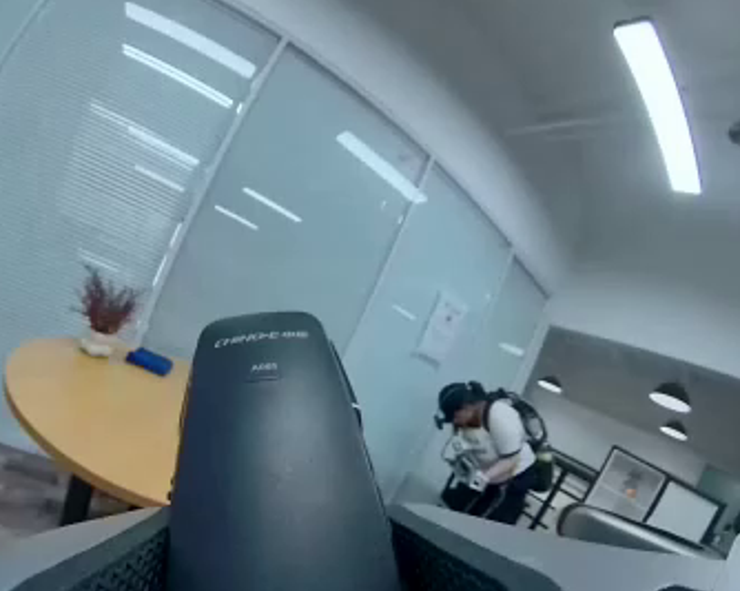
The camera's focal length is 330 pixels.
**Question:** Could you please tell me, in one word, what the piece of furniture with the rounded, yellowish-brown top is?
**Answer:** Table

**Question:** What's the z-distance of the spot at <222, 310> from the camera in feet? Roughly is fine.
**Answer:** 5 ft, roughly.

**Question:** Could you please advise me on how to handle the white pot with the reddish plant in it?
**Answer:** Hold the pot gently by its base and keep it upright so that the delicate stems aren't damaged.

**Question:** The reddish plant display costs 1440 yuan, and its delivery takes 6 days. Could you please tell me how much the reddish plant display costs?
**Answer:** The reddish plant display costs 1440 yuan.

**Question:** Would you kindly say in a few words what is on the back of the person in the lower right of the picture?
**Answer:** A dark backpack

